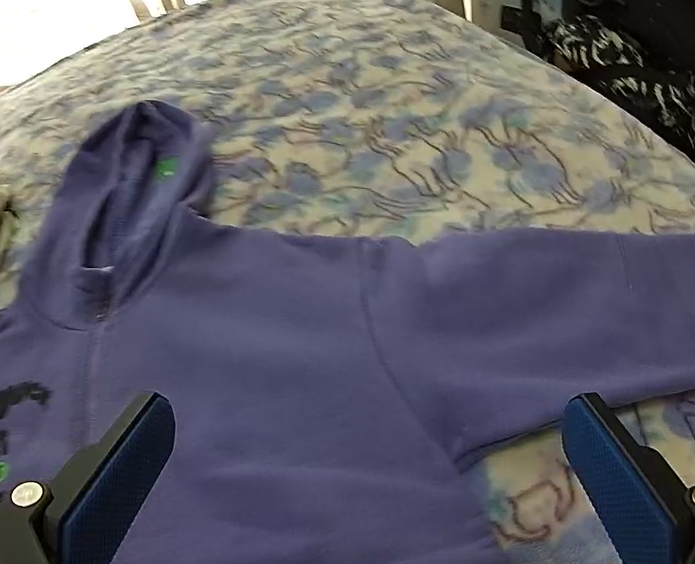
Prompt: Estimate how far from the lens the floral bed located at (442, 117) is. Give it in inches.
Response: 19.5 inches

